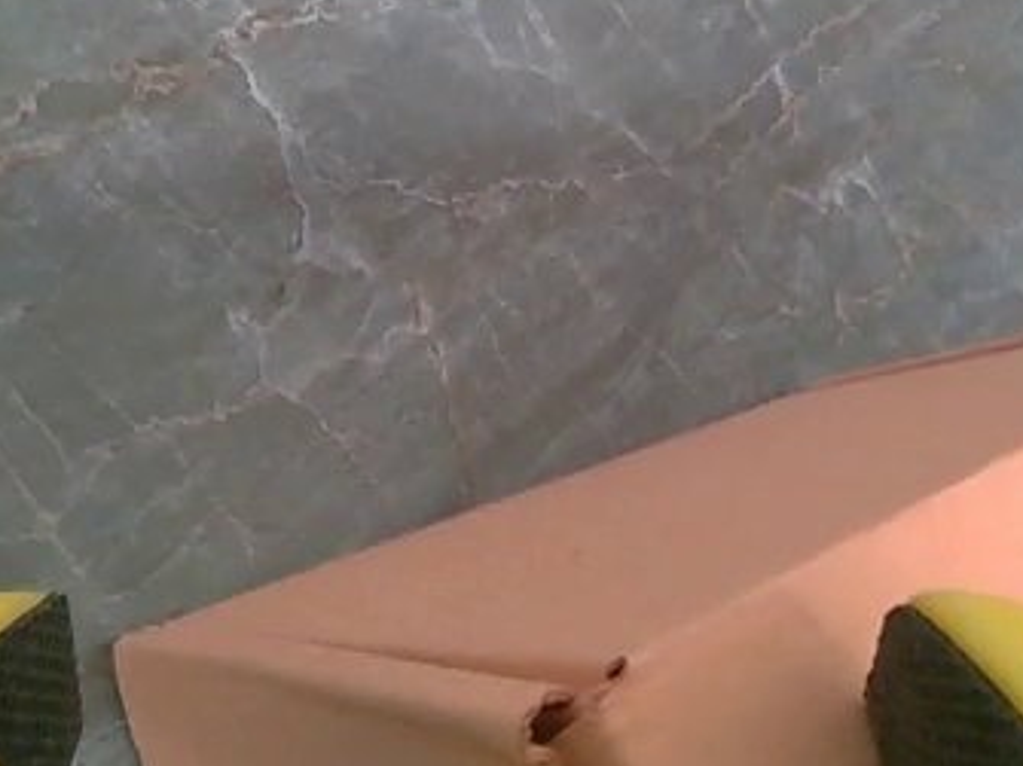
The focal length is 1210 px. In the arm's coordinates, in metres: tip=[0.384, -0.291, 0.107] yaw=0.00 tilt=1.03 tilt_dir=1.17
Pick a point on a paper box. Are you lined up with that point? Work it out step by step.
Paper box: at (569, 709)
Going straight down, the gripper lands at: (386, 667)
Offset right in the picture ~ 0.003 m
Offset up in the picture ~ -0.005 m
Picture right, in the arm's axes = (cos(yaw), sin(yaw)) = (cos(0.00), sin(0.00)) = (1.000, 0.000)
Picture up, in the arm's axes = (-sin(yaw), cos(yaw)) = (0.000, 1.000)
Move = offset right * picture right + offset up * picture up = 0.003 * (1.000, 0.000) + (-0.005) * (0.000, 1.000) = (0.003, -0.005) m
Goal = tip + move = (0.384, -0.291) + (0.003, -0.005) = (0.387, -0.296) m
Length of the move = sqrt(0.003**2 + (-0.005)**2) = 0.006 m
Lined up (within 0.02 m)? 0.006 < 0.02, so yes
